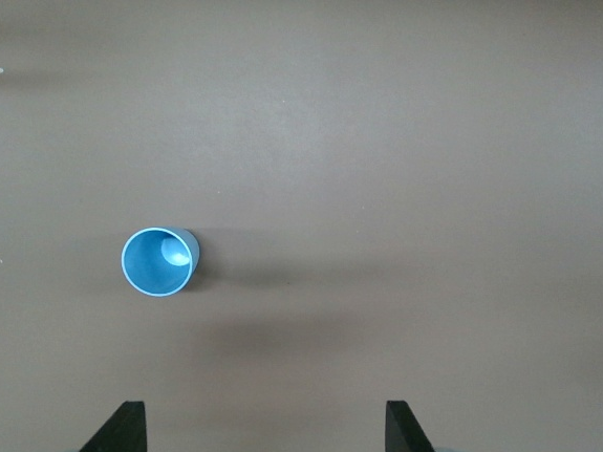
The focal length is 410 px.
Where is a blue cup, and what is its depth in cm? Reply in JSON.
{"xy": [159, 256], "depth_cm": 54.5}
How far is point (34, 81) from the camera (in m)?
0.51
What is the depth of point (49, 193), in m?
0.54
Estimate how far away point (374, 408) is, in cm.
62.2
